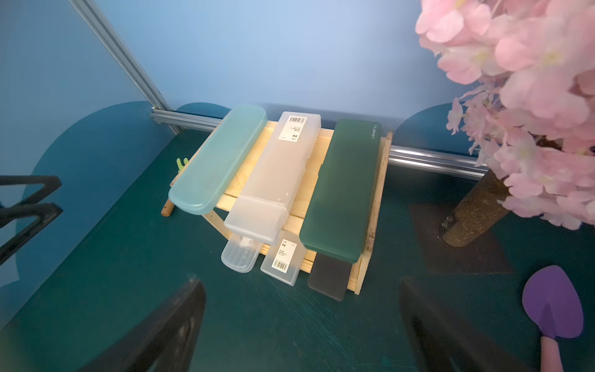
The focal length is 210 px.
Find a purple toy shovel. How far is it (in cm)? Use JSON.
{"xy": [544, 285], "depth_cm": 35.7}
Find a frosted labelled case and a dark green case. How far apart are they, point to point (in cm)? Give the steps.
Frosted labelled case: pixel (257, 217), depth ≈ 26.8 cm
Dark green case: pixel (333, 231), depth ≈ 24.4 cm
Difference across the image ≈ 9.4 cm
Depth difference = 26.8 - 24.4 = 2.4 cm
Total distance = √(difference across the image² + depth difference²) = √(9.4² + 2.4²) = 9.7 cm
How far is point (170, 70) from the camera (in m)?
0.61
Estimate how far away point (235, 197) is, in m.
0.32
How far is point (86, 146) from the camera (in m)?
0.58
